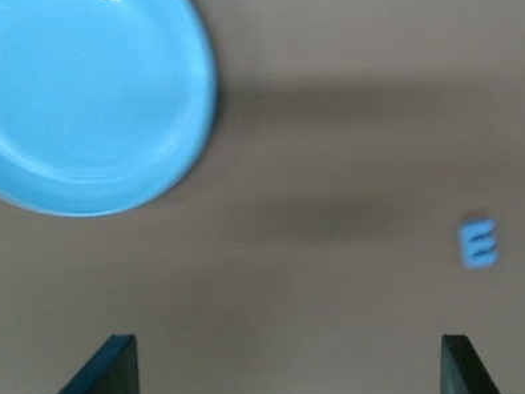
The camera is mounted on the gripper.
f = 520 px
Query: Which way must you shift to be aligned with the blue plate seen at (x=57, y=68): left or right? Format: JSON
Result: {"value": "left"}
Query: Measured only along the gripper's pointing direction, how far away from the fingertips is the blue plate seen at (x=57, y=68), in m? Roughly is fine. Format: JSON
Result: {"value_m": 0.20}
